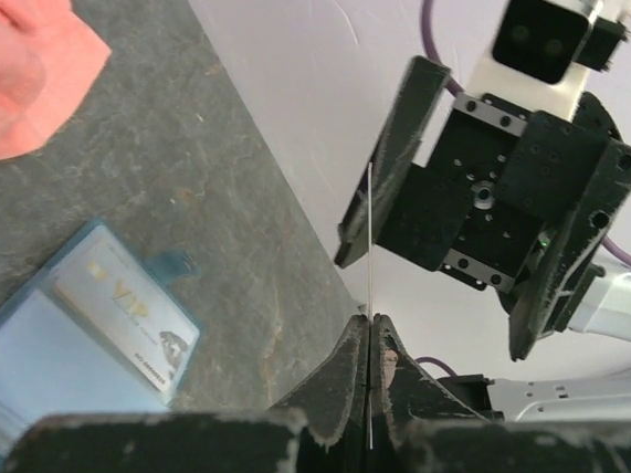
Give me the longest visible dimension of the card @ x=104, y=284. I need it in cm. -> 8.9 cm
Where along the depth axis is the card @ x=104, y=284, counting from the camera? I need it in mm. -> 265 mm
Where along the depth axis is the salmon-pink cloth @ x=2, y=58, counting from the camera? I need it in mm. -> 232 mm
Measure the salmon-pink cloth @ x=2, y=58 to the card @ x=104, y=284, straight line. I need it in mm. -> 121 mm
